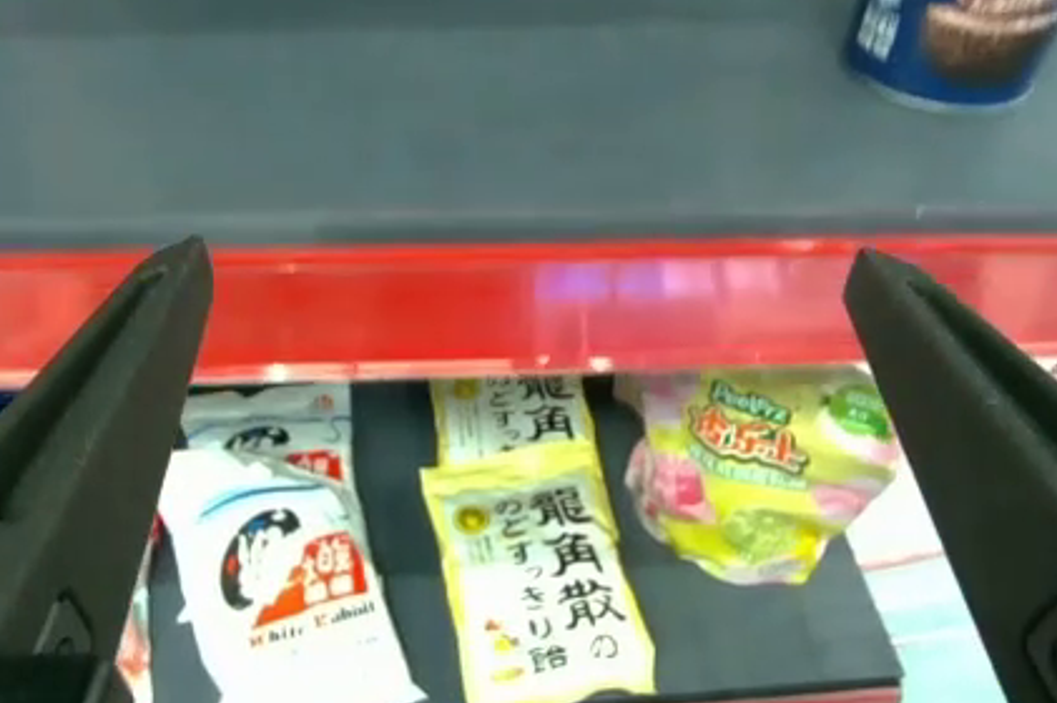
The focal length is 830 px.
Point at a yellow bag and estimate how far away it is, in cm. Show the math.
Pixel: (556, 646)
Edges: (450, 601), (617, 564)
Apparent size = sqrt((617 - 450)^2 + (601 - 564)^2) = 171 px
Real size: about 10.3 cm
Depth = focal length * real size / apparent size = 830 * 10.3 / 171 = 50.0 cm
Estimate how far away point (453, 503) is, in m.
0.53
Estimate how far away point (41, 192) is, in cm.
21.5
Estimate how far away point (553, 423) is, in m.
0.56
